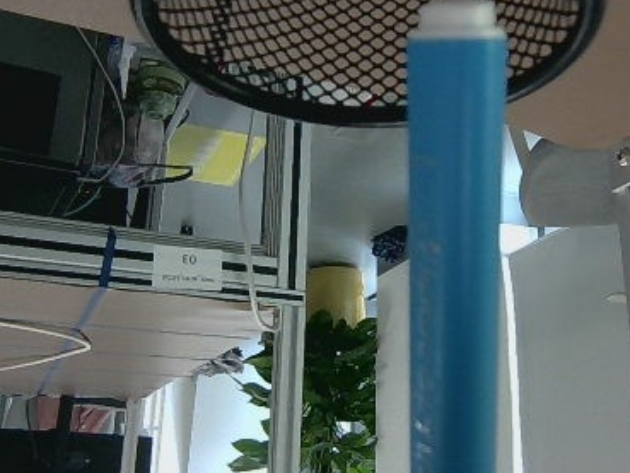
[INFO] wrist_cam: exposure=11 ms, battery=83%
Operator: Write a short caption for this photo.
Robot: A blue marker and a black mesh holder in an upside-down view of a cluttered workspace.
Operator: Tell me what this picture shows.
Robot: The picture shows an indoor workspace seen upside down, with a blue pen-like object close to the camera, a round black mesh item, a metal frame with cables, and a leafy green plant.
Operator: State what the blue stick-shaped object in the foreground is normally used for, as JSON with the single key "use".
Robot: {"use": "writing or drawing"}
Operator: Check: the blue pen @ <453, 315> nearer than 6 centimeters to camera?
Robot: no
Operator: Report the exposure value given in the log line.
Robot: The exposure is 11 ms.
